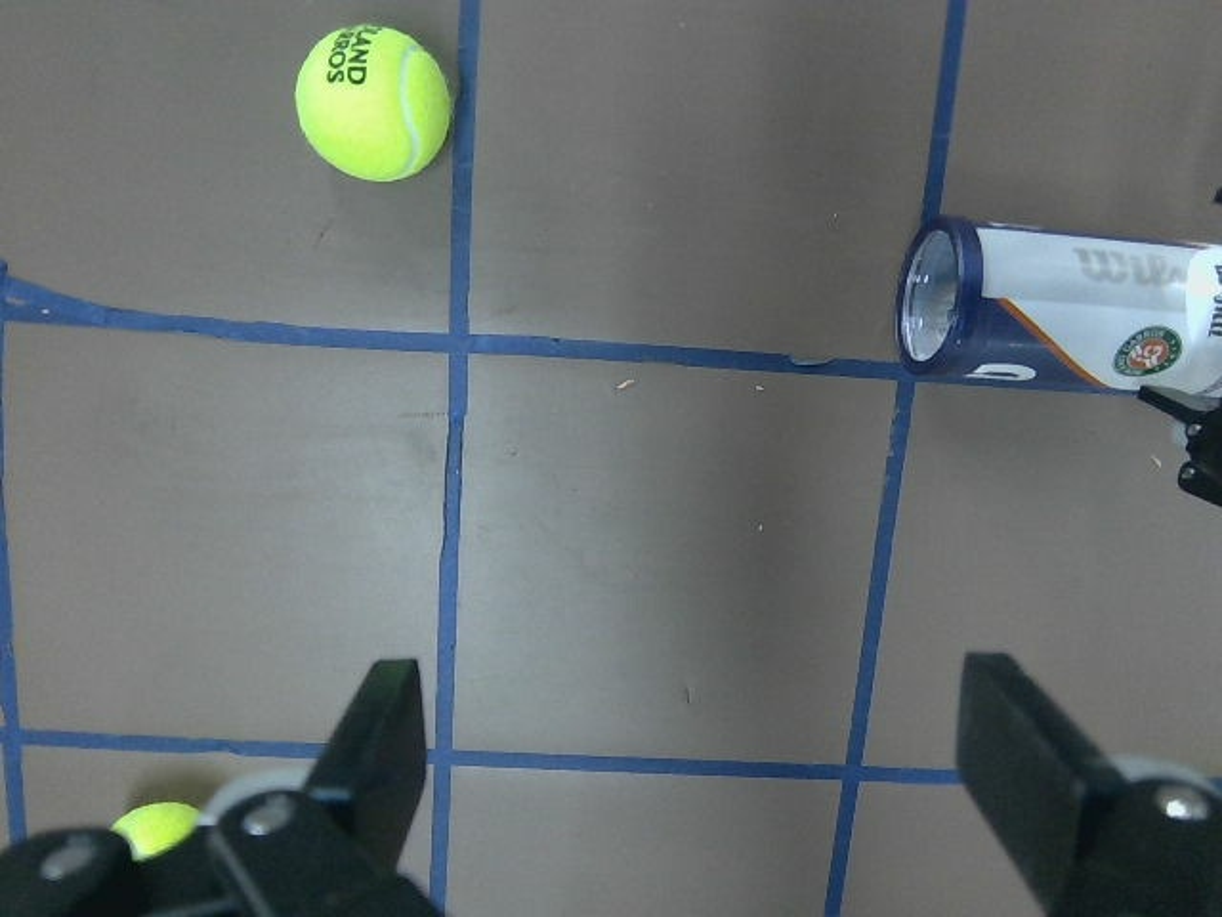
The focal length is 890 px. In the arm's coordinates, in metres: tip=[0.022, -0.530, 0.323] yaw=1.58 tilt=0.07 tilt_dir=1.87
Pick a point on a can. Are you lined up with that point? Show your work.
Can: at (1003, 304)
Spot straight below the gripper: (621, 416)
Offset right in the image ≈ 0.170 m
Offset up in the image ≈ 0.057 m
Image right, in the arm's axes = (cos(yaw), sin(yaw)) = (cos(1.58), sin(1.58)) = (-0.009, 1.000)
Image up, in the arm's axes = (-sin(yaw), cos(yaw)) = (-1.000, -0.009)
Move = offset right × image right + offset up × image up = 0.170 × (-0.009, 1.000) + 0.057 × (-1.000, -0.009) = (-0.059, 0.169) m
Target = tip + move = (0.022, -0.530) + (-0.059, 0.169) = (-0.037, -0.361) m
Length of the move = √((-0.059)² + 0.169²) = 0.179 m
Lined up (within 0.02 m)? 0.179 ≥ 0.02, so no
